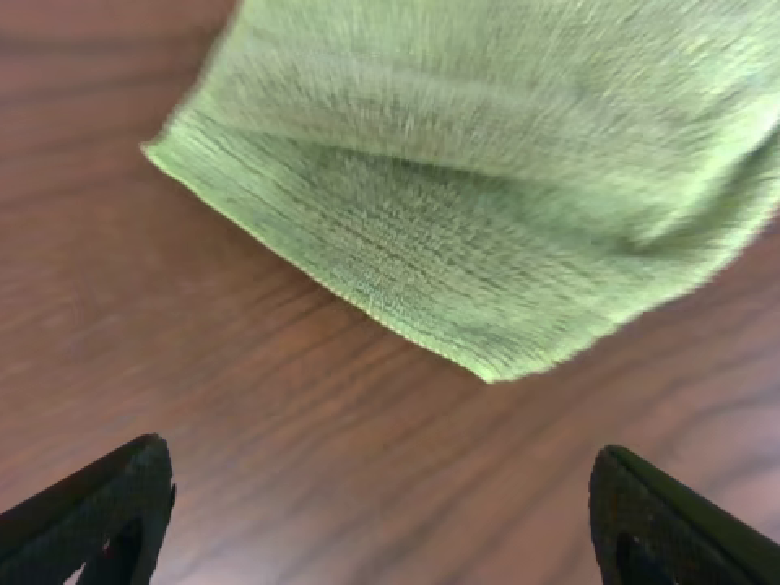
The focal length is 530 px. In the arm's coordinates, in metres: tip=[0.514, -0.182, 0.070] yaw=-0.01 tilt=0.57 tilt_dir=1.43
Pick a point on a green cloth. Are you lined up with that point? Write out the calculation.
Green cloth: at (511, 161)
Spot straight below the gripper: (357, 429)
Offset right in the image ≈ 0.046 m
Offset up in the image ≈ 0.085 m
Image right, in the arm's axes = (cos(yaw), sin(yaw)) = (cos(-0.01), sin(-0.01)) = (1.000, -0.010)
Image up, in the arm's axes = (-sin(yaw), cos(yaw)) = (0.010, 1.000)
Move = offset right · image right + offset up · image up = 0.046 · (1.000, -0.010) + 0.085 · (0.010, 1.000) = (0.047, 0.085) m
New position = tip + move = (0.514, -0.182) + (0.047, 0.085) = (0.561, -0.097) m
Length of the move = √(0.047² + 0.085²) = 0.097 m
Lined up (within 0.02 m)? 0.097 ≥ 0.02, so no
